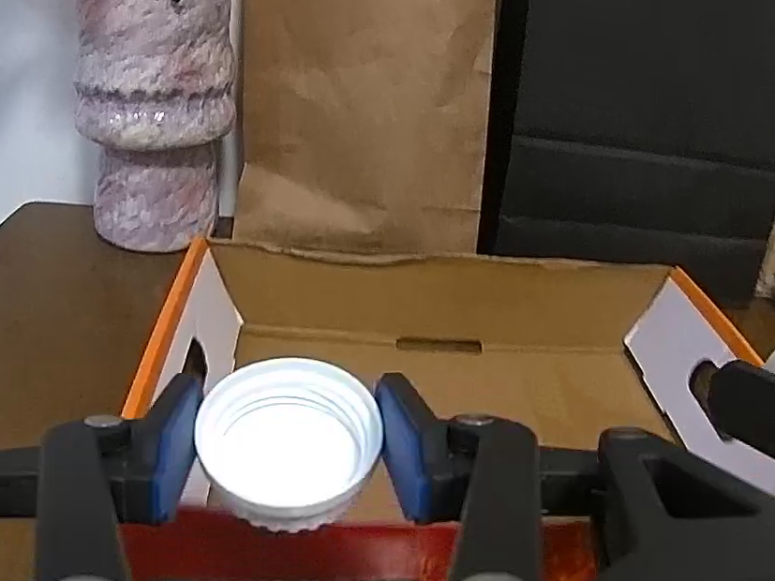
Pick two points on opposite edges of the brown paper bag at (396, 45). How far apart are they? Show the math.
Actual size ≈ 20.4 cm
Endpoints: (243, 34), (491, 52)
Size in the image = √((491 − 243)² + (52 − 34)²) = 249 px
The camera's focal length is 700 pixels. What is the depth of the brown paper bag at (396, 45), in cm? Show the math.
Depth = focal length × actual size ÷ size in the image = 700 × 20.4 ÷ 249 = 57.3 cm
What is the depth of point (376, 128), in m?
0.554
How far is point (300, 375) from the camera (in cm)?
13.8
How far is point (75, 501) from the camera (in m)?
0.078
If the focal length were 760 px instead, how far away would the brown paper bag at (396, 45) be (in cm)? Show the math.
Depth = focal length × actual size ÷ size in the image = 760 × 20.4 ÷ 249 = 62.3 cm
